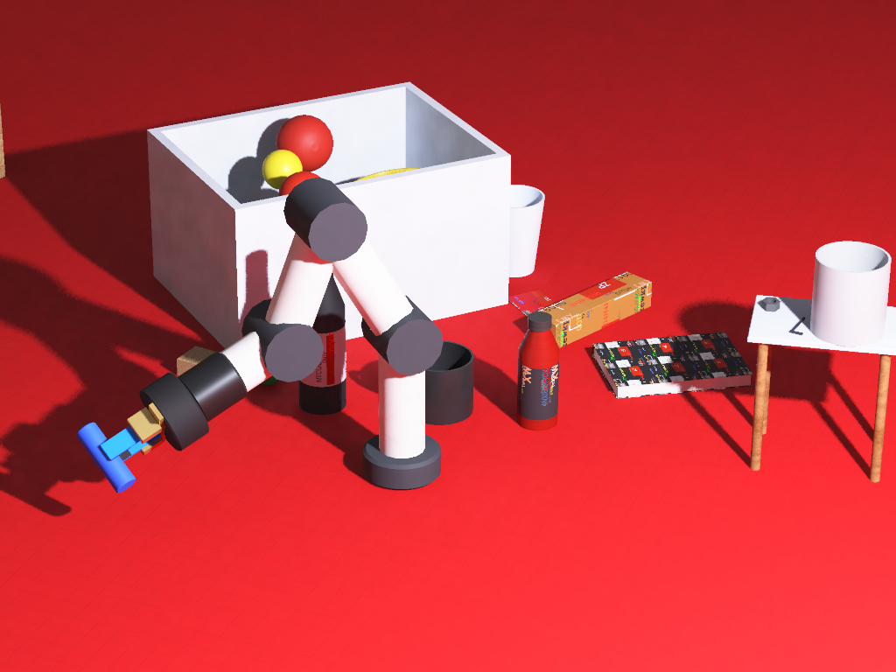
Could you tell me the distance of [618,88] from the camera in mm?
4426

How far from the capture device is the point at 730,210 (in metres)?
3.991

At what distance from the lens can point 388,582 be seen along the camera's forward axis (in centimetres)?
305.9

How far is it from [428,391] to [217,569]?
425mm

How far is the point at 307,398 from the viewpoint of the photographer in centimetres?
341.0

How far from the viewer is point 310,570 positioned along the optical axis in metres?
3.081

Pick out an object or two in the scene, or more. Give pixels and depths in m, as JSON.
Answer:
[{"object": "nut", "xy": [771, 304], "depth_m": 3.266}, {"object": "book", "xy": [671, 365], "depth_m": 3.505}]

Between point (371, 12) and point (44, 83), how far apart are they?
0.633m

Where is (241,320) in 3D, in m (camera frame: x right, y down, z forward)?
(-0.268, -0.020, 3.513)

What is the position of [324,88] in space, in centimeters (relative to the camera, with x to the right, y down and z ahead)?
(-20.2, -40.4, 441.7)

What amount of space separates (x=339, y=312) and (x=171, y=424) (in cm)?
35.7

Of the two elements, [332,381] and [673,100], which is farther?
[673,100]

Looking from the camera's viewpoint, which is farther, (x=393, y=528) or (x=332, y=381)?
(x=332, y=381)

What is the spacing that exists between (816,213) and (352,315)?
0.791 metres

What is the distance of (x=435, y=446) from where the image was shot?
3.270m

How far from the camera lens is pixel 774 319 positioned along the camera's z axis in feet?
10.666

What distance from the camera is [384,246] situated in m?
3.571

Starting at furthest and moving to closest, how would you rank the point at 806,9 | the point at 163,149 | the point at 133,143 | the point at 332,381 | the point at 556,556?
the point at 806,9
the point at 133,143
the point at 163,149
the point at 332,381
the point at 556,556
